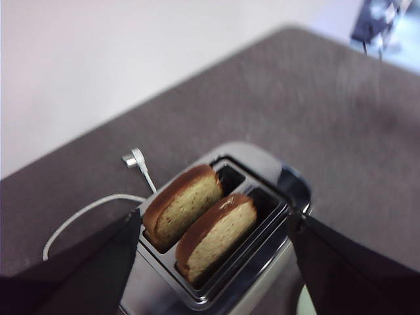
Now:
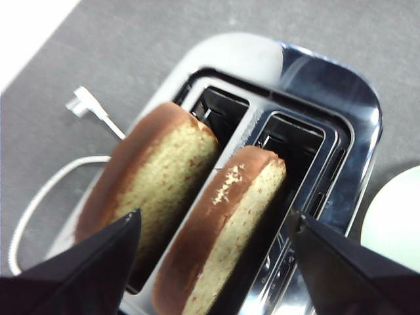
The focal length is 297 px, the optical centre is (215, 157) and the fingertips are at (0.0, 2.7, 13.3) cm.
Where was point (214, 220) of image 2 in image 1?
[217, 215]
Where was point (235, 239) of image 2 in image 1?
[222, 234]
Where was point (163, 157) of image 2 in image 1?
[197, 187]
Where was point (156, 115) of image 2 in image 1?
[201, 167]
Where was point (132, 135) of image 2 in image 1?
[187, 171]
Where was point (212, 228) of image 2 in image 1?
[215, 218]
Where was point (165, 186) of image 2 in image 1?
[191, 204]
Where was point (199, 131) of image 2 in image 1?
[216, 184]
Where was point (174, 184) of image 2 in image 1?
[195, 207]
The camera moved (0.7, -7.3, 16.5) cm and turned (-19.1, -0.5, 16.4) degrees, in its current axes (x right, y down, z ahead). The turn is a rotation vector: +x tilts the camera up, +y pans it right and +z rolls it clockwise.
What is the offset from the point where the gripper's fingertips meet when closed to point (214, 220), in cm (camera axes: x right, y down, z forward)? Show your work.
Match in image 1: (217, 215)
Lens distortion: small
Without the rotation = (217, 215) rotated by (19.1, 0.5, -16.4) degrees = (222, 113)
Shift in y = 113 - 220 = -107 px
Pixels from centre = 113 - 157 = -44 px
Depth = (focal length * move down - pixels from centre * move ahead) / shift = (297 * (-7.3) - (-44) * 16.5) / (-107) = (-2168.1 - (-726)) / (-107) = -1442.1 / (-107) = 13.5 cm
Right of the camera = (x - centre x) * depth / focal length = (214 - 215) * 13.5 / 297 = 0.0 cm
Down from the camera = (y - centre y) * depth / focal length = (220 - 157) * 13.5 / 297 = 2.9 cm
From the fingertips = (right, down, depth) - fingertips = (0.0, 2.9, 13.5) - (0.0, 2.7, 13.3) = (0.0, 0.2, 0.2) cm
If I closed now, would that point be between the fingertips? yes
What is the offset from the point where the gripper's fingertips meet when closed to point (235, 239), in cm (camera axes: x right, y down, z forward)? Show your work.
Match in image 1: (222, 234)
Lens distortion: small
Without the rotation = (222, 234) rotated by (19.1, 0.5, -16.4) degrees = (231, 129)
Shift in y = 129 - 239 = -110 px
Pixels from centre = 129 - 157 = -28 px
Depth = (focal length * move down - pixels from centre * move ahead) / shift = (297 * (-7.3) - (-28) * 16.5) / (-110) = (-2168.1 - (-462)) / (-110) = -1706.1 / (-110) = 15.5 cm
Right of the camera = (x - centre x) * depth / focal length = (235 - 215) * 15.5 / 297 = 1.0 cm
Down from the camera = (y - centre y) * depth / focal length = (239 - 157) * 15.5 / 297 = 4.3 cm
From the fingertips = (right, down, depth) - fingertips = (1.0, 4.3, 15.5) - (0.0, 2.7, 13.3) = (1.0, 1.6, 2.2) cm
If I closed now, would that point be between the fingertips? no
